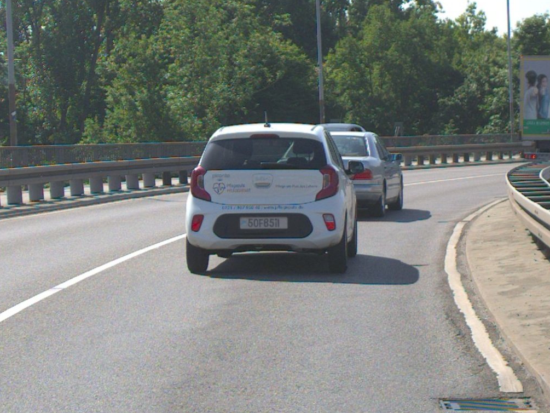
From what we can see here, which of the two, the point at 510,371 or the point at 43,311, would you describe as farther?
the point at 43,311

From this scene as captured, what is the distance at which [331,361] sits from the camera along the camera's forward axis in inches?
478

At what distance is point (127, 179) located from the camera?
132 feet

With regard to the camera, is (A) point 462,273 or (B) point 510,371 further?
(A) point 462,273

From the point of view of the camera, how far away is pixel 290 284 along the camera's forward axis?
17.5 m

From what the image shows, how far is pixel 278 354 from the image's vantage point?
40.7 ft

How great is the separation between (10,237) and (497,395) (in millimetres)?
14436

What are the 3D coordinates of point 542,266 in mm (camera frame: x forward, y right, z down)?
(18024, 2541, 566)

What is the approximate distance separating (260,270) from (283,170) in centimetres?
161

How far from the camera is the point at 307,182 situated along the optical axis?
17828mm

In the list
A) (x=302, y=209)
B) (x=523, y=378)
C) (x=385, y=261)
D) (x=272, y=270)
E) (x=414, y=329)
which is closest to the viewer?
(x=523, y=378)

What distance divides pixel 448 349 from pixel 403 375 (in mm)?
1459

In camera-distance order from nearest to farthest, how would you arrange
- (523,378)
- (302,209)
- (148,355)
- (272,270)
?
(523,378) < (148,355) < (302,209) < (272,270)

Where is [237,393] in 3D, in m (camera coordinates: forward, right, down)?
(10.62, -0.21, 1.04)

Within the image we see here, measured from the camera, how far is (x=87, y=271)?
1864 cm

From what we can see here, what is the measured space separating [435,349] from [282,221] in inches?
196

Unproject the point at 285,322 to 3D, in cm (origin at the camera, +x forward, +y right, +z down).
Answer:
(1433, 8, 87)

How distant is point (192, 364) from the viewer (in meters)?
11.7

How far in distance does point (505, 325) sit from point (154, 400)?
14.0ft

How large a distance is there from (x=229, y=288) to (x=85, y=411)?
7.39 meters

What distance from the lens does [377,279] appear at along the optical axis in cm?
1819

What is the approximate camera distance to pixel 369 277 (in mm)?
18313
